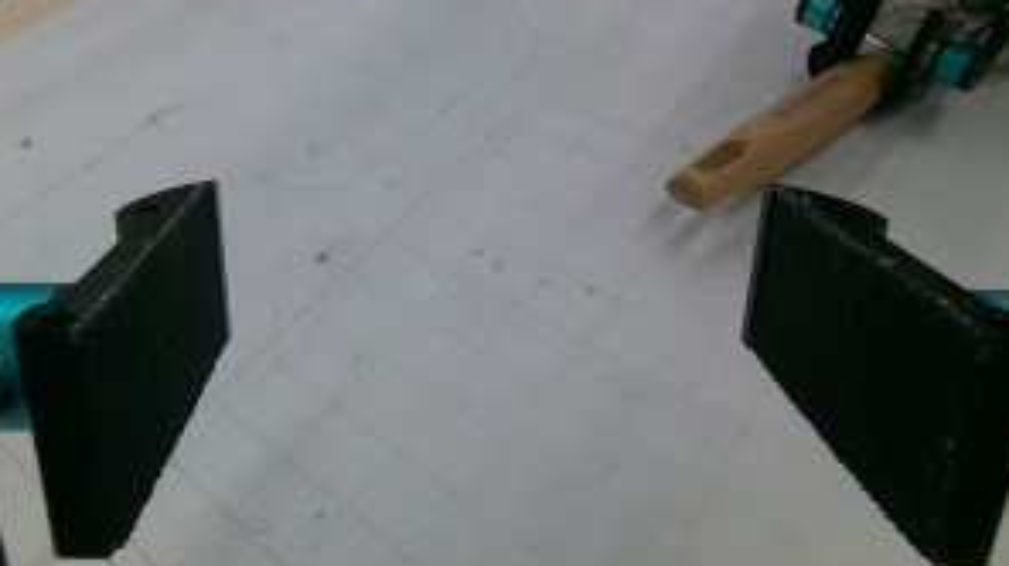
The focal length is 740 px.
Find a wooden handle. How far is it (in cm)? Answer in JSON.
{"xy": [765, 148], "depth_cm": 25.2}
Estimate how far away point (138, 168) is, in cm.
29.8
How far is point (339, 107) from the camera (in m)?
0.317
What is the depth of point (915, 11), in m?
0.320
